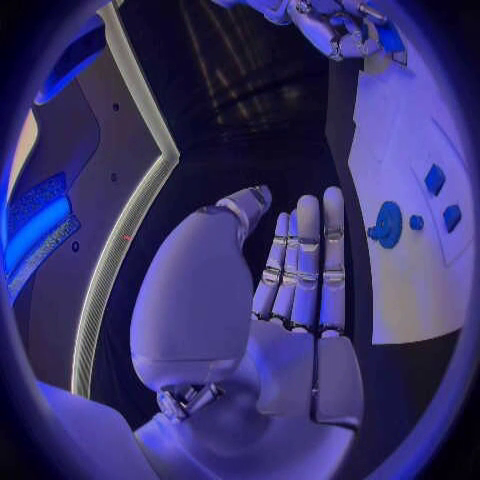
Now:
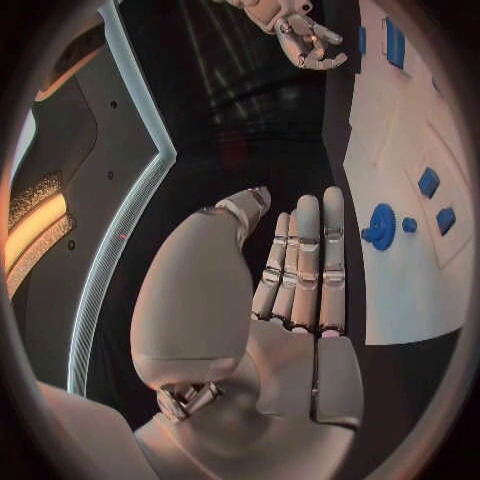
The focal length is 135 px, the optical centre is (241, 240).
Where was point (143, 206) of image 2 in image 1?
[146, 207]
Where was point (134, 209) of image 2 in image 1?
[137, 210]
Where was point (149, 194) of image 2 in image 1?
[152, 195]
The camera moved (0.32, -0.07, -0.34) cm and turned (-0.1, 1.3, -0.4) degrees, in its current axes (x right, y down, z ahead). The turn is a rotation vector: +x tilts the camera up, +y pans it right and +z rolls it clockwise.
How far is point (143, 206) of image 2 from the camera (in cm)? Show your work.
Match in image 1: (146, 207)
Lens distortion: too large to triangulate
Estimated depth ~ 124.6 cm
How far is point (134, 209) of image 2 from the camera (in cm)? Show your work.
Match in image 1: (137, 210)
Lens distortion: too large to triangulate
Estimated depth ~ 116.6 cm
